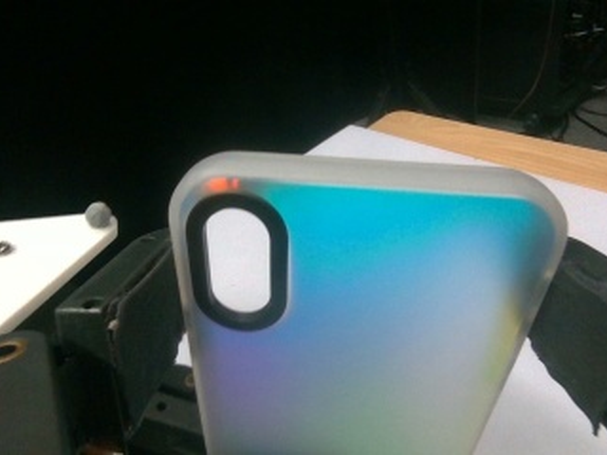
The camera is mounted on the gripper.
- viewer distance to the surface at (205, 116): 1.064 metres
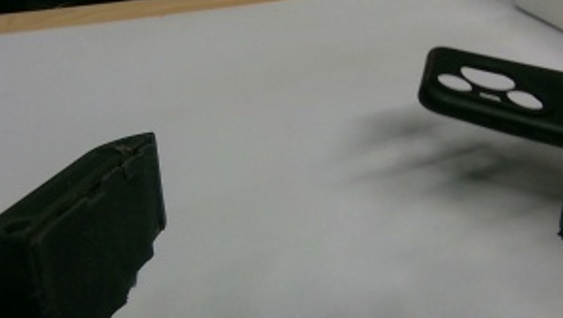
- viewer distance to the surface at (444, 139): 0.279 metres
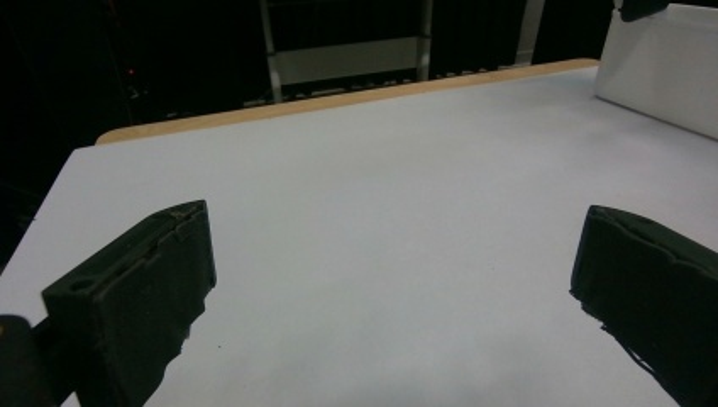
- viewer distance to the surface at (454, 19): 2.288 metres
